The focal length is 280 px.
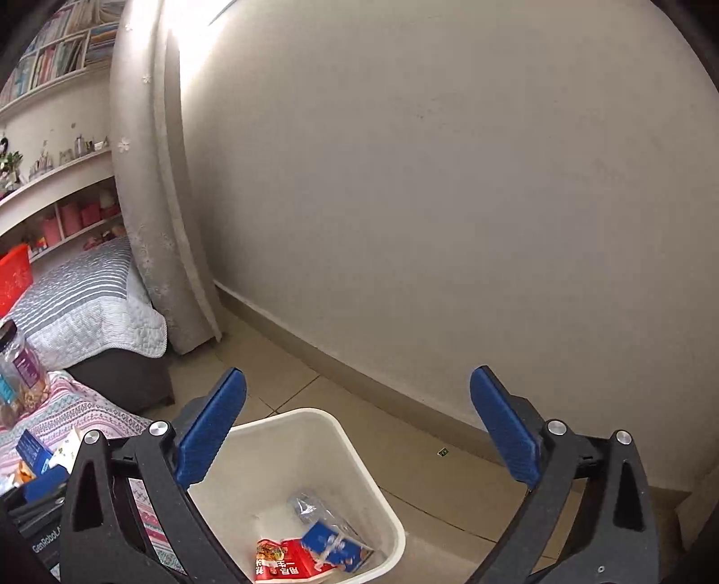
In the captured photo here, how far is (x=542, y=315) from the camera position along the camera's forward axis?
0.32 m

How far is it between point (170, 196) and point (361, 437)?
2.452 ft

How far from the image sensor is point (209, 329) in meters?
0.75

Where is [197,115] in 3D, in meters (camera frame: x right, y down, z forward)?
(-0.528, -0.581, 0.646)

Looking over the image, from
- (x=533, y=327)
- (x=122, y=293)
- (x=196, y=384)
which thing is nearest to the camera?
(x=533, y=327)

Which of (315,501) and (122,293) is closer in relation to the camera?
(315,501)

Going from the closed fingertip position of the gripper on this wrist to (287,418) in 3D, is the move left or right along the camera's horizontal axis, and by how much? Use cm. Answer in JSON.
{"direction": "left", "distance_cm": 9.1}

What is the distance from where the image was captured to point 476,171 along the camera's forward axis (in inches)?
11.97

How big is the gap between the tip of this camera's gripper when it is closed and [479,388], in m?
0.06

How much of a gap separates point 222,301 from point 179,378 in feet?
1.30

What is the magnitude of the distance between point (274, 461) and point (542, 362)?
42.0 centimetres

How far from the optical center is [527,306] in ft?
1.09

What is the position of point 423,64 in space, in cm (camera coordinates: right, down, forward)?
(8.5, -30.8, 26.9)

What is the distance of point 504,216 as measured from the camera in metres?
0.31

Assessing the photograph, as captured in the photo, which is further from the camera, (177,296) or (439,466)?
(177,296)

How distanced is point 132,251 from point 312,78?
595 millimetres

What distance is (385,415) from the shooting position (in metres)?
0.60

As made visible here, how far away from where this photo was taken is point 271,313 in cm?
79.4

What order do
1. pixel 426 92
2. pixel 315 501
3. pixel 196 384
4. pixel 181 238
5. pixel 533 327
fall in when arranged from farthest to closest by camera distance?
pixel 196 384 > pixel 181 238 > pixel 315 501 > pixel 533 327 > pixel 426 92

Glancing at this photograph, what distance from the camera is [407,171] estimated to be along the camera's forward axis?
0.36 metres

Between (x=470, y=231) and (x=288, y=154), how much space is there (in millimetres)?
377

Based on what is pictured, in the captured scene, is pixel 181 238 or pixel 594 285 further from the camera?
pixel 181 238

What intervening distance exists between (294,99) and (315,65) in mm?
84

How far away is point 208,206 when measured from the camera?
0.80 m

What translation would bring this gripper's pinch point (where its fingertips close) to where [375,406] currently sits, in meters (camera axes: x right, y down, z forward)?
(0.034, 0.233, 0.497)

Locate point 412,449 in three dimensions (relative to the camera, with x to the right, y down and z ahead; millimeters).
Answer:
(113, 334, 520)

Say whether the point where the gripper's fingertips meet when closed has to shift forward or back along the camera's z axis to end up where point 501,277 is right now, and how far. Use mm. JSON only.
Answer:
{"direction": "forward", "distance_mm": 213}
